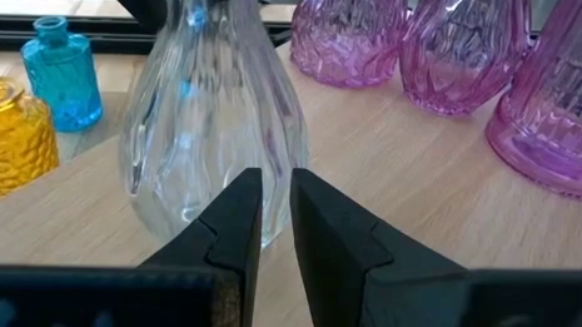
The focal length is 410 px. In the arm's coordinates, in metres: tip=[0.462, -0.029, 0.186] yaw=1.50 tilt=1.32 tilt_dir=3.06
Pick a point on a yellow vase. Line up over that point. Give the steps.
Yellow vase: at (3, 142)
Where the gripper would land: (267, 293)
Offset right in the image ≈ -0.186 m
Offset up in the image ≈ 0.157 m
Image right, in the arm's axes = (cos(yaw), sin(yaw)) = (cos(1.50), sin(1.50)) = (0.071, 0.997)
Image up, in the arm's axes = (-sin(yaw), cos(yaw)) = (-0.997, 0.071)
Move = offset right × image right + offset up × image up = -0.186 × (0.071, 0.997) + 0.157 × (-0.997, 0.071) = (-0.170, -0.174) m
Target = tip + move = (0.462, -0.029) + (-0.170, -0.174) = (0.292, -0.203) m
Distance to move = √((-0.170)² + (-0.174)²) = 0.243 m
Already lined up (within 0.02 m)? 0.243 ≥ 0.02, so no
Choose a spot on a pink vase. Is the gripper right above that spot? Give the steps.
Pink vase: at (349, 13)
Where the gripper would land: (267, 293)
Offset right in the image ≈ 0.048 m
Offset up in the image ≈ 0.136 m
Image right, in the arm's axes = (cos(yaw), sin(yaw)) = (cos(1.50), sin(1.50)) = (0.071, 0.997)
Image up, in the arm's axes = (-sin(yaw), cos(yaw)) = (-0.997, 0.071)
Move = offset right × image right + offset up × image up = 0.048 × (0.071, 0.997) + 0.136 × (-0.997, 0.071) = (-0.132, 0.058) m
Target = tip + move = (0.462, -0.029) + (-0.132, 0.058) = (0.330, 0.029) m
Distance to move = √((-0.132)² + 0.058²) = 0.144 m
Lined up (within 0.02 m)? 0.144 ≥ 0.02, so no
